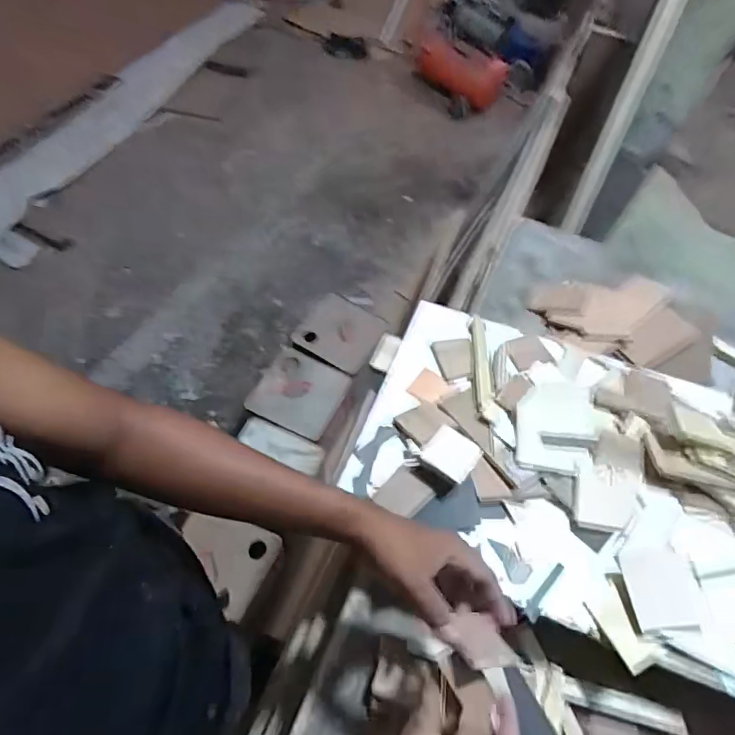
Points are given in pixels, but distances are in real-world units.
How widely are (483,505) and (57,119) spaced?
7.748 feet

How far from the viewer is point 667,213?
1.717m

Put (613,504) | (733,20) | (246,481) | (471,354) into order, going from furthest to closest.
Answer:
(733,20) → (471,354) → (613,504) → (246,481)

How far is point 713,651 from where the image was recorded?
508 mm

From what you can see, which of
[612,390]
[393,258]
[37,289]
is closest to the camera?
[612,390]

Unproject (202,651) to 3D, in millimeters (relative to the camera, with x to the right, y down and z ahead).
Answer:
(-161, 277, 482)

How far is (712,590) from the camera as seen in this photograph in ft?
1.758

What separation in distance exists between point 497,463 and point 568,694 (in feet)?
0.873

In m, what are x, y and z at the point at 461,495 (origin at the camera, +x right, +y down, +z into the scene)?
(0.116, 0.157, 0.608)

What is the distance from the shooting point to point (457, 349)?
0.773 metres

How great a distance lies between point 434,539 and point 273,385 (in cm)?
98.2

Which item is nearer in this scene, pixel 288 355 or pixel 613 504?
pixel 613 504

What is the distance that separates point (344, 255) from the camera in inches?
84.79

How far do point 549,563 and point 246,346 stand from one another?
134.4 centimetres

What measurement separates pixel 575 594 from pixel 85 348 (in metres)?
1.647

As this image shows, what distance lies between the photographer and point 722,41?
109.0 centimetres

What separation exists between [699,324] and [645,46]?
0.626 metres

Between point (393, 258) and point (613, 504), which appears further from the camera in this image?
point (393, 258)

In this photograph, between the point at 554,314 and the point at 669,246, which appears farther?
the point at 669,246

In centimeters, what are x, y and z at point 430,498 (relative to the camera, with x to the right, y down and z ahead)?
(7.7, 16.0, 60.5)

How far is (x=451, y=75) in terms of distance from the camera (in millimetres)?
2396

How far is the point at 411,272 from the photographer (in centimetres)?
214.7

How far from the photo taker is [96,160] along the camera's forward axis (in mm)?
2124
